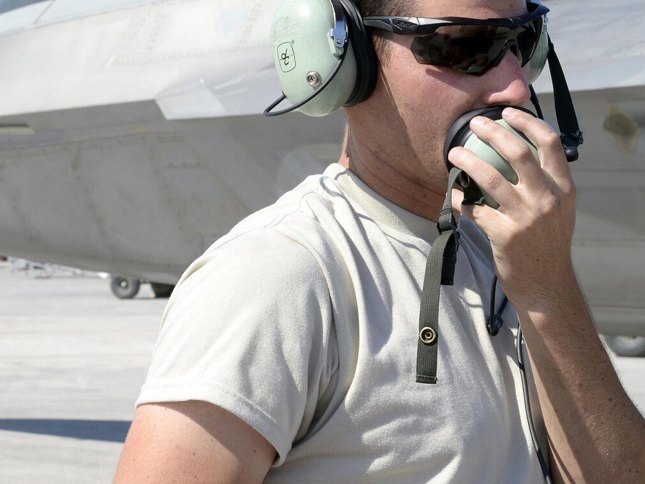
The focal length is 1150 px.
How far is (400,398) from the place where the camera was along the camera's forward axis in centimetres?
138

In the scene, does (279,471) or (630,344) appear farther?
(630,344)

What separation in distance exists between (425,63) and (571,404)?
477 millimetres

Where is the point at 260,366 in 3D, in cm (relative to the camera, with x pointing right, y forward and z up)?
(-7, 128, -14)

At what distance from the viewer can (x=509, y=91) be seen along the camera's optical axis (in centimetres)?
150

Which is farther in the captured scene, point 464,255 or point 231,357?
point 464,255

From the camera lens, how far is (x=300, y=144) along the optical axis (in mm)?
5460

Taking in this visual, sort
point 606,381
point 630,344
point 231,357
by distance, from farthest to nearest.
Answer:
point 630,344
point 606,381
point 231,357

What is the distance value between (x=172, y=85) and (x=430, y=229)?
179 inches

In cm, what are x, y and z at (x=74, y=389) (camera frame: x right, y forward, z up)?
(-237, 1114, -141)

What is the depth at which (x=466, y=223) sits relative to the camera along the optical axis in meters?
1.84

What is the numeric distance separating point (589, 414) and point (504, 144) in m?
0.40

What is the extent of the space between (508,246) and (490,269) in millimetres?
365

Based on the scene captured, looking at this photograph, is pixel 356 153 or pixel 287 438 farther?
pixel 356 153

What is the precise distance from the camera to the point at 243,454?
50.4 inches

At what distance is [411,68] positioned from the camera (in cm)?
153

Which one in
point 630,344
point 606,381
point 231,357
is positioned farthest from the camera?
point 630,344

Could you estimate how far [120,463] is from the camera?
4.20 ft

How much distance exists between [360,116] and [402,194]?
0.13m

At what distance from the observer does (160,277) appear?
643cm

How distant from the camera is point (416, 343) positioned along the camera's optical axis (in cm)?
141

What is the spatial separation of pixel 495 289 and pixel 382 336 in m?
0.23

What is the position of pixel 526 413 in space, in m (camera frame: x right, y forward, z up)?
(0.27, 1.54, -0.23)
